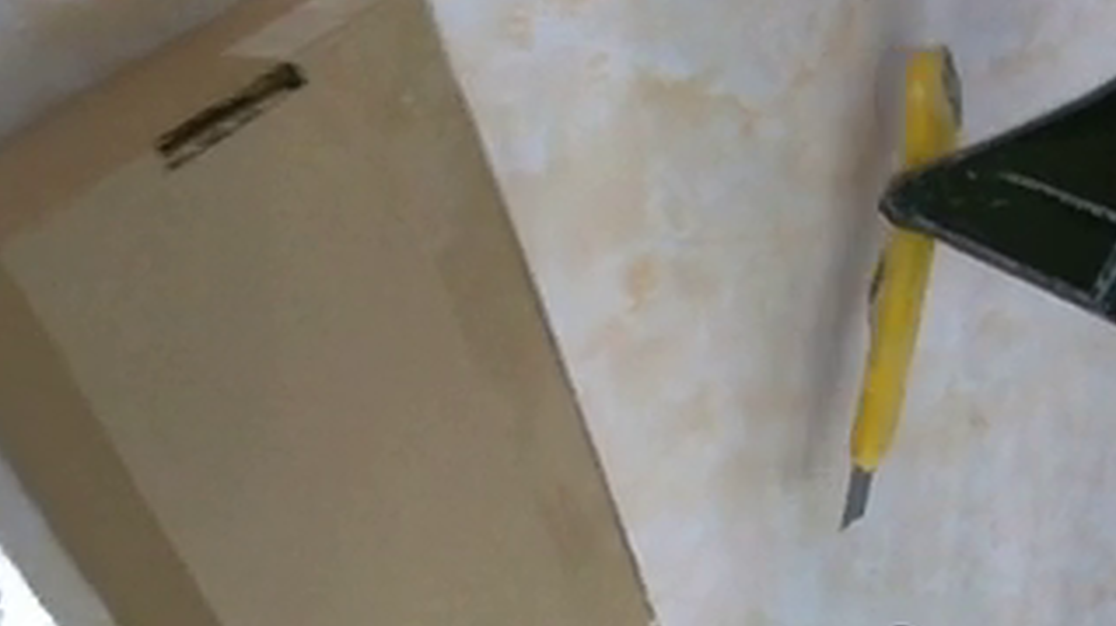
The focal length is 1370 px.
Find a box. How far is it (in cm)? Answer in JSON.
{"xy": [225, 299], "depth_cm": 22.3}
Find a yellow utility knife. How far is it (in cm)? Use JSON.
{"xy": [925, 78], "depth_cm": 44.0}
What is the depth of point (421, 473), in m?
0.260
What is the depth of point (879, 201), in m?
0.416
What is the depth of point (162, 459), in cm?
22.1
